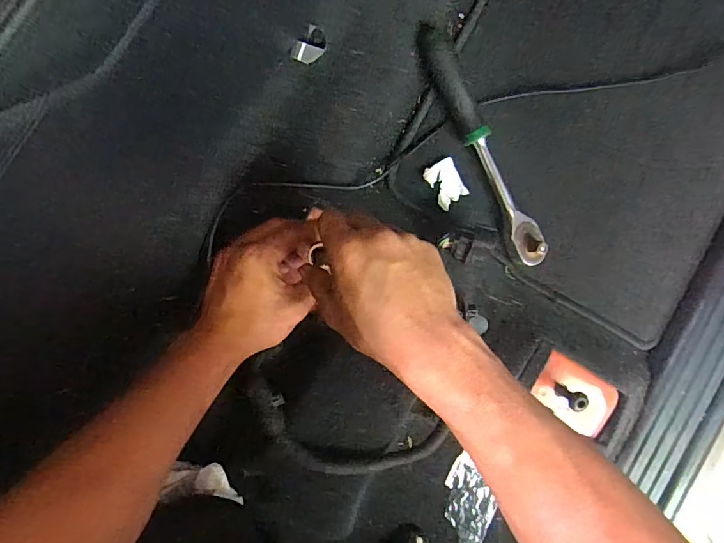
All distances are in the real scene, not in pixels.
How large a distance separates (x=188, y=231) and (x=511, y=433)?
0.271m

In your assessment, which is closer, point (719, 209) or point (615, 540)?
point (615, 540)

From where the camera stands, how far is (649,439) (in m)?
0.523

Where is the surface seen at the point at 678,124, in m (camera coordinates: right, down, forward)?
(0.367, -0.170, 0.525)

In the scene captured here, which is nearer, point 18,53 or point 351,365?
point 18,53

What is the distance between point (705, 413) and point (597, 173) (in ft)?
1.005

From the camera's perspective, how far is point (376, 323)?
294mm

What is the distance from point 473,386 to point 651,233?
0.383 metres

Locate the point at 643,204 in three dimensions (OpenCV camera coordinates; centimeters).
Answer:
(32.7, -7.8, 52.6)

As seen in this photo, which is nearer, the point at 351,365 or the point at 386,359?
the point at 386,359

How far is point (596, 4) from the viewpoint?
50.4 cm

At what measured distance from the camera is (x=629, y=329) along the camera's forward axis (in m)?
0.522

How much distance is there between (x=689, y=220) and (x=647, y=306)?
11.4 cm

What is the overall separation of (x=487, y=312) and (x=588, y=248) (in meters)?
0.151

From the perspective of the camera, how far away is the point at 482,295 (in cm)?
47.4

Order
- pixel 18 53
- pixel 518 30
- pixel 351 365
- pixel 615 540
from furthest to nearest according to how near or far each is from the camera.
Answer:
pixel 518 30, pixel 351 365, pixel 615 540, pixel 18 53

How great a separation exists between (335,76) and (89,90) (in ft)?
0.848

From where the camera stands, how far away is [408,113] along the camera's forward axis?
474 mm

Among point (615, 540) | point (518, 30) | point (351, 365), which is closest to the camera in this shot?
point (615, 540)

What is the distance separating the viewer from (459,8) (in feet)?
1.557

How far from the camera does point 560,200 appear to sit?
21.01 inches

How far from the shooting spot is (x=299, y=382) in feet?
1.465

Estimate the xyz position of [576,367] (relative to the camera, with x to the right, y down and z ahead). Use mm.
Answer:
(228, 103, 482)
